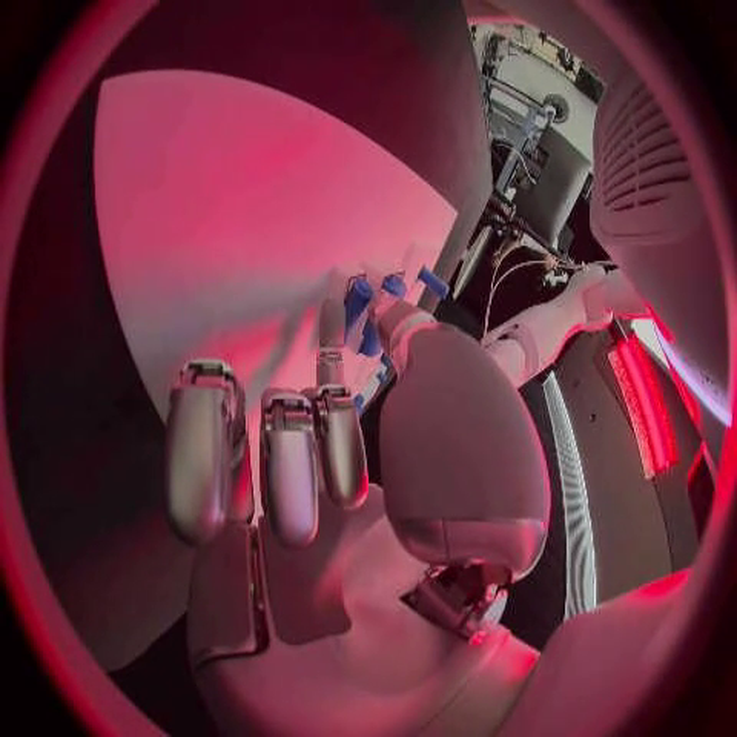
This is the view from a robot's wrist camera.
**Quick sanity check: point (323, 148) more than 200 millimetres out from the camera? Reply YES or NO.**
NO.

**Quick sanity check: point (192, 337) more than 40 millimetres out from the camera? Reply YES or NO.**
YES.

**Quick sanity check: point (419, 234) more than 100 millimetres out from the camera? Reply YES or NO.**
YES.

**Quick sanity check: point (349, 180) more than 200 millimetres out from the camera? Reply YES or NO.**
NO.

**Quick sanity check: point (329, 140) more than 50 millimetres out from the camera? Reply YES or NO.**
YES.

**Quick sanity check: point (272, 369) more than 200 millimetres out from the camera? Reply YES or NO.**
NO.

